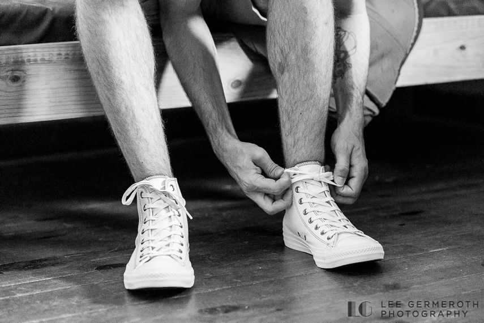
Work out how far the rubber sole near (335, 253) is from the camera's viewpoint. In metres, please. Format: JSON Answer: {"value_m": 1.343}
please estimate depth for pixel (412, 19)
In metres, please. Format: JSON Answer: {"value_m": 1.830}
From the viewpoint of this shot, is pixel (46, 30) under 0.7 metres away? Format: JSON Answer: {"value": false}
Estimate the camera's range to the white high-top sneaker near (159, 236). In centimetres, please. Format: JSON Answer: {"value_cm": 133.0}
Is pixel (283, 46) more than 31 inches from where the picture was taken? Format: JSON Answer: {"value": true}
